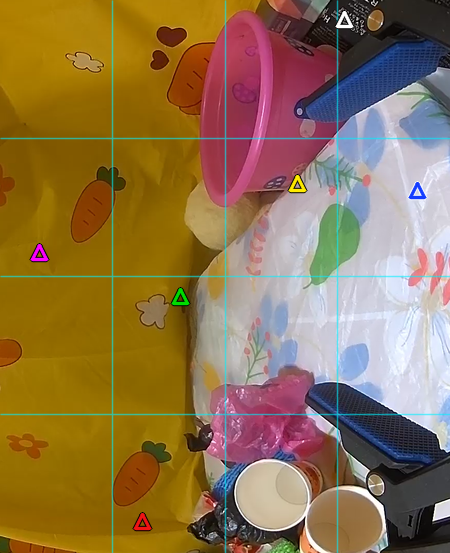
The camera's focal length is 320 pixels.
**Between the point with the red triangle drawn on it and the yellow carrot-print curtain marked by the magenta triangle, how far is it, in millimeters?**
574 mm

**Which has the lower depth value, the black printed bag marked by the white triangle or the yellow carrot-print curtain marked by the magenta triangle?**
the black printed bag

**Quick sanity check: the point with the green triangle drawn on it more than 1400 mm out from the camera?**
no

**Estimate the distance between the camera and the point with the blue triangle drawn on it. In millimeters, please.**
193 mm

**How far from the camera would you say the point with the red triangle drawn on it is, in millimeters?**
473 mm

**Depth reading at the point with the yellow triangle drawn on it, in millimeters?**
325 mm

